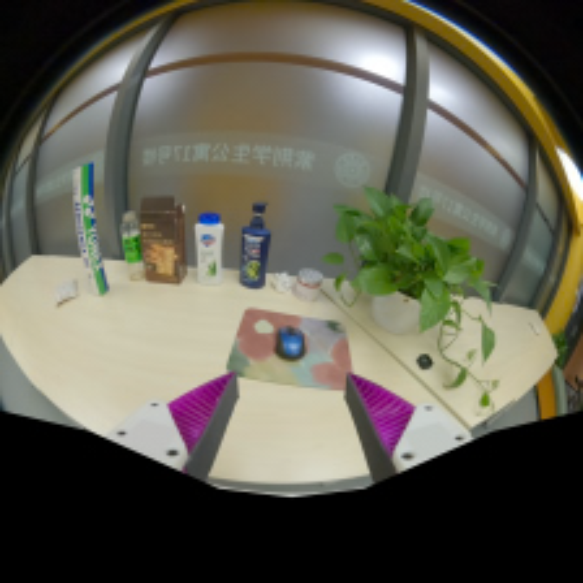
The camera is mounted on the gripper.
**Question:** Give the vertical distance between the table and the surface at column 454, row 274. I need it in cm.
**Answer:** 22.8

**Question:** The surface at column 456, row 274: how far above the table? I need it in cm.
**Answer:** 23.0

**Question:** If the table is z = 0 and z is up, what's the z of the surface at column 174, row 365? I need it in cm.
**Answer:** 0.0

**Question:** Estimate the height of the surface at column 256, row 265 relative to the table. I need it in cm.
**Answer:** 7.9

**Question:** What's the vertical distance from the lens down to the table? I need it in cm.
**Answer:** 37.1

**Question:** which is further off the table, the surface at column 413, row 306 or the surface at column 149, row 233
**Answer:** surface at column 149, row 233

